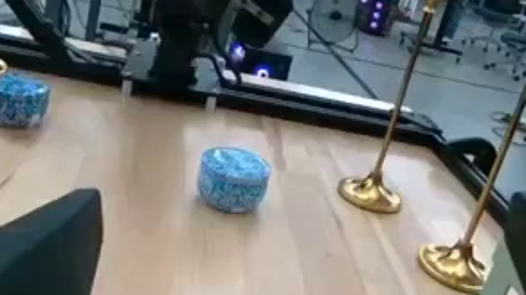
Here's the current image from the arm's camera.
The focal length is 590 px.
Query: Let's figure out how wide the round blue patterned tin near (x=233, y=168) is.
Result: roughly 5.9 cm
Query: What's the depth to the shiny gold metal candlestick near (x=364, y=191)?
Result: roughly 59.2 cm
